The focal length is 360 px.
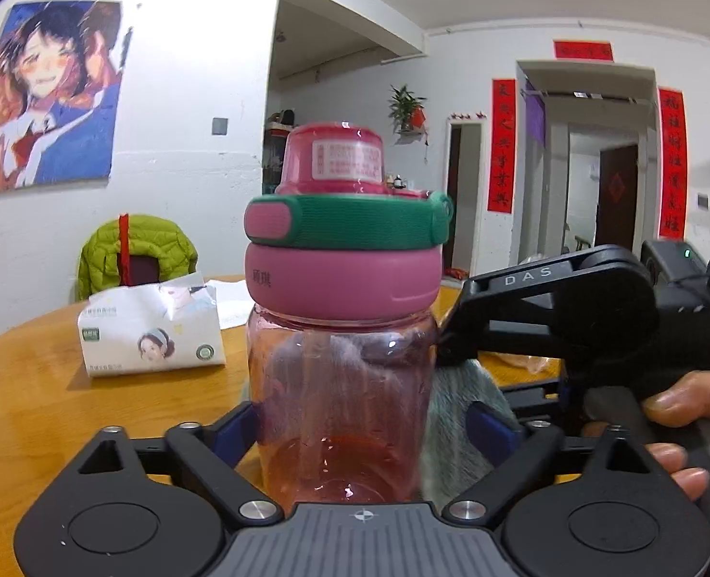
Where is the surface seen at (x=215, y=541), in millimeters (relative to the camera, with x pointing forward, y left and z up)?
(46, 24, -42)

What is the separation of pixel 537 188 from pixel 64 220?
3.616 metres

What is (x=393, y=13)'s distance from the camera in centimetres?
225.2

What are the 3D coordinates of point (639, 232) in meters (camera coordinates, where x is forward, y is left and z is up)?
(2.753, -2.842, 0.641)

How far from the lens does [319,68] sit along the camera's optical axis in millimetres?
3288

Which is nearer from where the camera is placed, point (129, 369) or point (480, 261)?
point (129, 369)

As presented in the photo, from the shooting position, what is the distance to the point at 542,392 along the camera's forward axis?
168 mm

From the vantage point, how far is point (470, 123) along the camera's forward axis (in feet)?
8.282

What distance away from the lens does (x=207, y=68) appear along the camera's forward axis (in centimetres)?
139.8

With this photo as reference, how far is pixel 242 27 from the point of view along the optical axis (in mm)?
1448

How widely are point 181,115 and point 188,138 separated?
11.9 cm

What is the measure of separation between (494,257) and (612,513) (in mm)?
2784

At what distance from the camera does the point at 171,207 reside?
1448mm

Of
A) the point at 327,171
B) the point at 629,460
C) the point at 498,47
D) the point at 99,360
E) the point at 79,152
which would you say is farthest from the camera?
the point at 498,47

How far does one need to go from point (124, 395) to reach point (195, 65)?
1.677m

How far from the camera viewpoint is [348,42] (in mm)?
2778

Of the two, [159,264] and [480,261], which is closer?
[159,264]

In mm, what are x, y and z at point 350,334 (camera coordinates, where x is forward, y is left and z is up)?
(113, 1, -15)

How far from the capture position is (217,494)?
6.2 cm

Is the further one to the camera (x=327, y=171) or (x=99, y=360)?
(x=99, y=360)

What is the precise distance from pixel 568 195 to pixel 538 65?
1.661 metres

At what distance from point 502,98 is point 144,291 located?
9.224 feet

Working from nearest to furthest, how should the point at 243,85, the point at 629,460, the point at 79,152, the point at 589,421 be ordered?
the point at 629,460 < the point at 589,421 < the point at 79,152 < the point at 243,85
